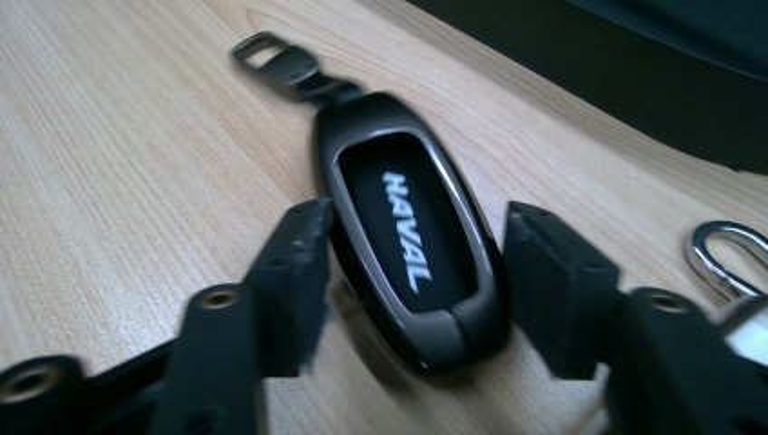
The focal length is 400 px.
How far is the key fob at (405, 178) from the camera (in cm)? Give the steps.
Real size ≈ 3.0 cm
Opposite edges: (338, 212), (448, 157)
Apparent size = √((448 - 338)² + (212 - 157)²) = 123 px
Distance from the camera = focal length × real size / apparent size = 400 × 3.0 / 123 = 9.8 cm
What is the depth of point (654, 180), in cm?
12.4
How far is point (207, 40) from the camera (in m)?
0.171
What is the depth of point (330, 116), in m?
0.113
